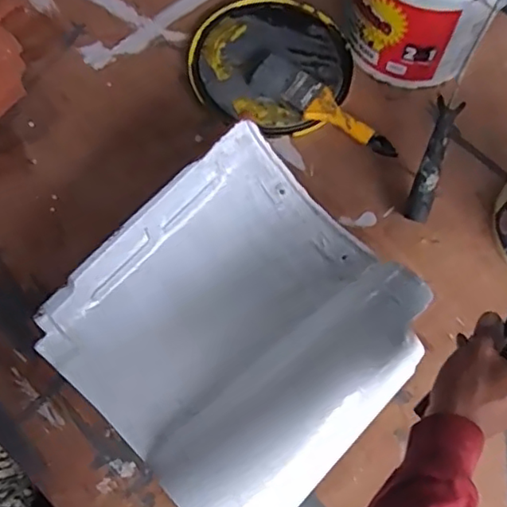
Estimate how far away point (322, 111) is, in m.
0.685
